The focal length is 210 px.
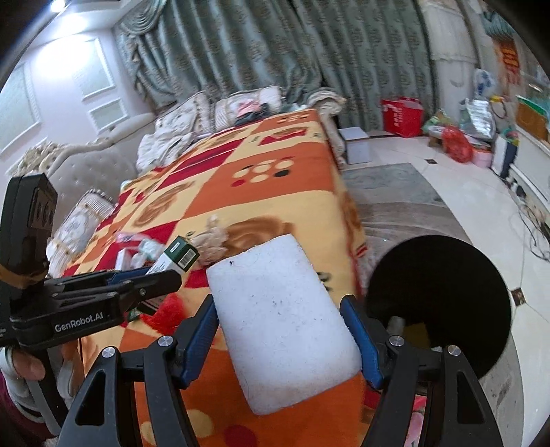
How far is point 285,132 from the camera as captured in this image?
0.668 metres

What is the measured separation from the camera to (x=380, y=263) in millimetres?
231

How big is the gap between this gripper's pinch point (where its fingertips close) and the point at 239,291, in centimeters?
3.3

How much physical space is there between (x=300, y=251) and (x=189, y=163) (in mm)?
837

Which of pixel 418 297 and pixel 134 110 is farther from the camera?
pixel 134 110

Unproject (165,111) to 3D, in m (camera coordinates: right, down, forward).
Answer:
(-1.236, -1.472, 1.785)

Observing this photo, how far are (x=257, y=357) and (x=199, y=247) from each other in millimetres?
228

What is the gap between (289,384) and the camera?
75mm

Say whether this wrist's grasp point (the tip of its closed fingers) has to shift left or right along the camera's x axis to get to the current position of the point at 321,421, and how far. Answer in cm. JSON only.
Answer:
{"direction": "right", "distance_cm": 3.5}

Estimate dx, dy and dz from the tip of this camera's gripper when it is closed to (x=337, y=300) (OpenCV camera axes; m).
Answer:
(0.060, 0.021, 0.076)

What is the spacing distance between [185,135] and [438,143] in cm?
221.1

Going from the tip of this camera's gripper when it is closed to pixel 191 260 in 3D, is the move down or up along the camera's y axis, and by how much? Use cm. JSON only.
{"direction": "up", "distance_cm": 2.3}

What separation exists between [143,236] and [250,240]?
0.239 meters

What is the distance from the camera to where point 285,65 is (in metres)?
1.369

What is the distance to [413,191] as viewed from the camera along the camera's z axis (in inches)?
39.41

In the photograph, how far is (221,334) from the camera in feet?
0.702

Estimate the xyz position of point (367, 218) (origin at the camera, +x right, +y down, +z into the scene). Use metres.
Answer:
(0.440, -0.127, 0.961)

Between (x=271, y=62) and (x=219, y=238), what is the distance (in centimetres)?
186.3

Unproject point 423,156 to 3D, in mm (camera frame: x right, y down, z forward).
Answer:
(1117, -665, 1233)

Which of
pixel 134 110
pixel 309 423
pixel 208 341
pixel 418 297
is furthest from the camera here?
pixel 134 110

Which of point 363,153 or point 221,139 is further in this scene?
point 363,153

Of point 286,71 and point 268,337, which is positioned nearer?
point 268,337

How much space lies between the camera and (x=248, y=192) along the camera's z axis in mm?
419

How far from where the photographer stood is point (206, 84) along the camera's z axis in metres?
1.516

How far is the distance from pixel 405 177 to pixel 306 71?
1.257m

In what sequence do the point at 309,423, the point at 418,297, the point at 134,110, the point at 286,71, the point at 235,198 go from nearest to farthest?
the point at 309,423 → the point at 418,297 → the point at 235,198 → the point at 286,71 → the point at 134,110

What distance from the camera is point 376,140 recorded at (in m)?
1.606
